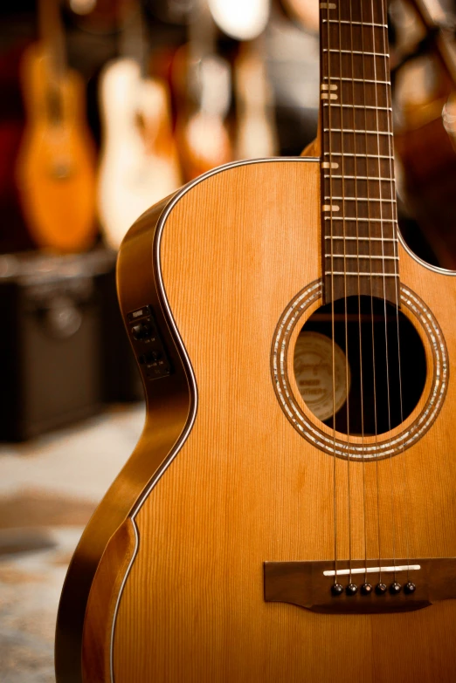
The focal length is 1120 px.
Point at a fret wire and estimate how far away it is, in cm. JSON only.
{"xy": [358, 106], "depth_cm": 81.2}
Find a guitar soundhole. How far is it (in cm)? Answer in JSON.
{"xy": [360, 366], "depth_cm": 80.2}
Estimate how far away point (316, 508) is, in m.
0.772
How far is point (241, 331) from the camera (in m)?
0.775
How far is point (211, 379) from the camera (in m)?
0.769
